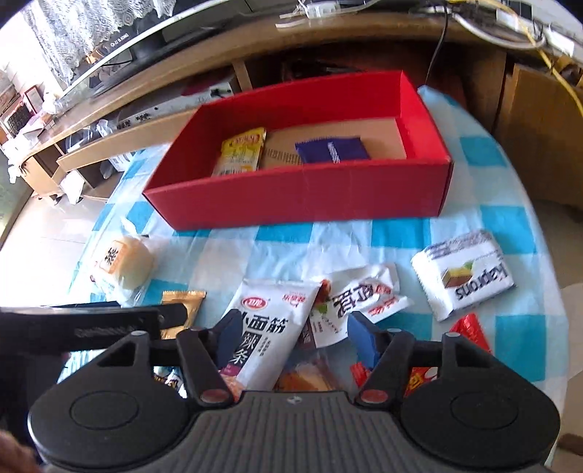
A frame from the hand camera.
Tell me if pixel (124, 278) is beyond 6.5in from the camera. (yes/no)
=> Yes
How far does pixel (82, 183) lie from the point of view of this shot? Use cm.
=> Maybe 73.5cm.
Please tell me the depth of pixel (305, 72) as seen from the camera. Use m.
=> It's roughly 0.382m from the lens.
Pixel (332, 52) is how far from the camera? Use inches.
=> It's about 13.8in away.
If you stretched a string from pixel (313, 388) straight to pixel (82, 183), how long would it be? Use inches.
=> Around 40.1in.
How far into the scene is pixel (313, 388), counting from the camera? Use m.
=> Pixel (313, 388) sits about 0.163m away.
